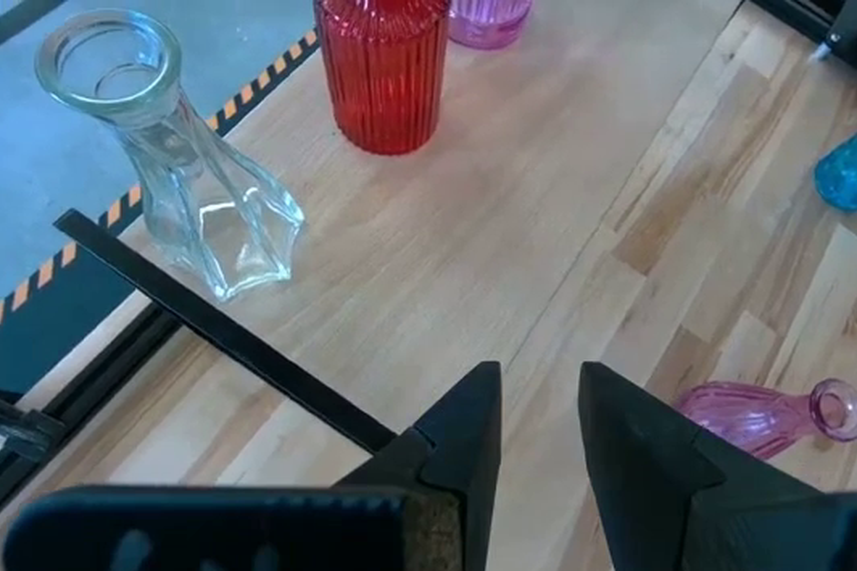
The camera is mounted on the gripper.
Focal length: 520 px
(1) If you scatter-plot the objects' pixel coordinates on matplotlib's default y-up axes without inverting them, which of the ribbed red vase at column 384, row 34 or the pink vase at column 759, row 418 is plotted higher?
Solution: the pink vase
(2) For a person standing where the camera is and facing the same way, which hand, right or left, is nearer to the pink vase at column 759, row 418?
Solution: right
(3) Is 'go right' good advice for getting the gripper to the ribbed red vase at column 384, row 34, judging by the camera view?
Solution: no
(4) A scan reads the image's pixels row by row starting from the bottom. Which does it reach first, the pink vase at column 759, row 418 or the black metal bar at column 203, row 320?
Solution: the pink vase
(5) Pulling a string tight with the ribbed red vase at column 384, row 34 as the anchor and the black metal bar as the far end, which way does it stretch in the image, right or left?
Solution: left
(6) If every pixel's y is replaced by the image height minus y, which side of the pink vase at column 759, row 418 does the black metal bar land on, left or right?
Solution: left
